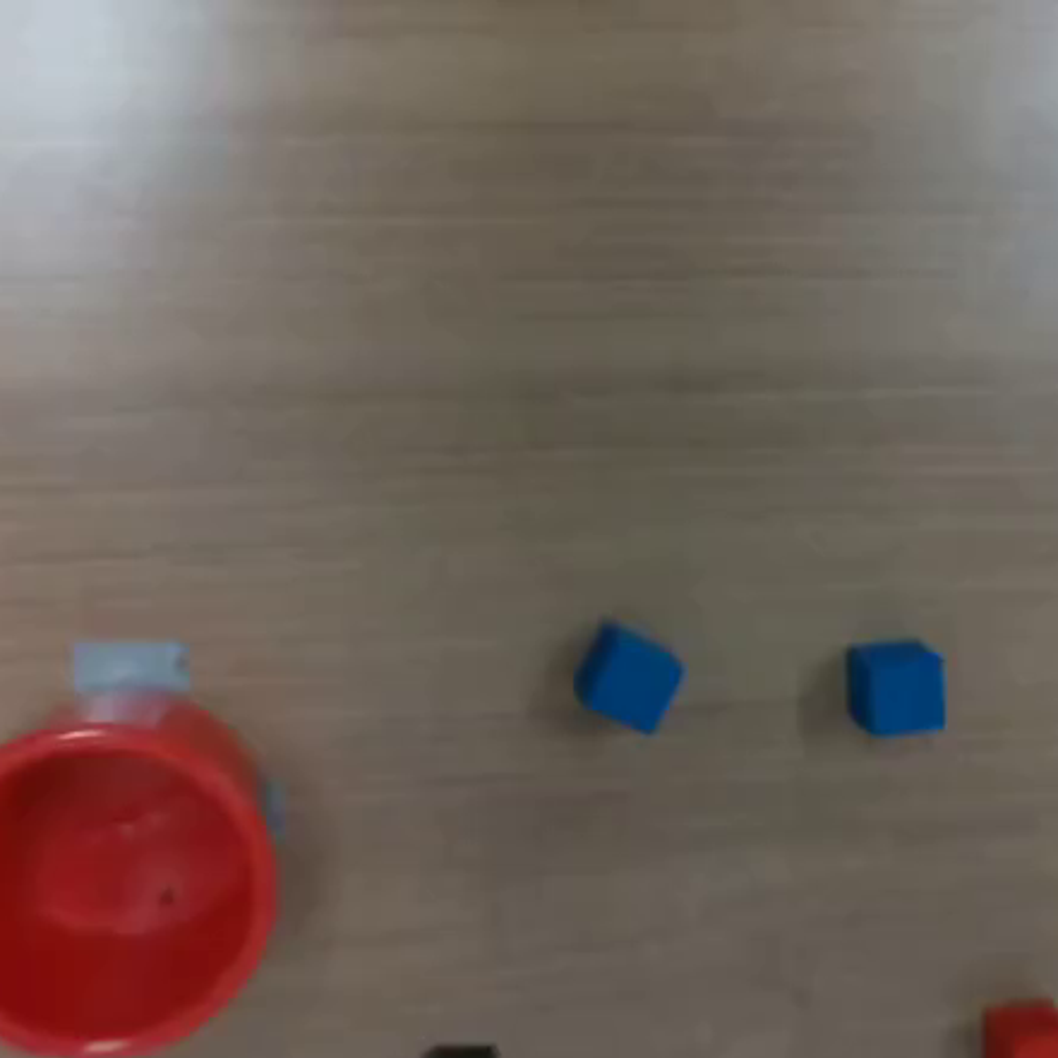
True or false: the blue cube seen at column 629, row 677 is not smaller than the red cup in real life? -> False
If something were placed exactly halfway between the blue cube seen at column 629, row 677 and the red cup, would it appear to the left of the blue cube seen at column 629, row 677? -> Yes
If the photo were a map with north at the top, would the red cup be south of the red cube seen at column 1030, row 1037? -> No
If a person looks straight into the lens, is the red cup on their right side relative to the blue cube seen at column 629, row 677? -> Yes
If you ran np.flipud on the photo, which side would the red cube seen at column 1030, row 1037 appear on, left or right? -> Right
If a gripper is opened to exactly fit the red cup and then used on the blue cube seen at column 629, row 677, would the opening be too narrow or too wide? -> Too wide
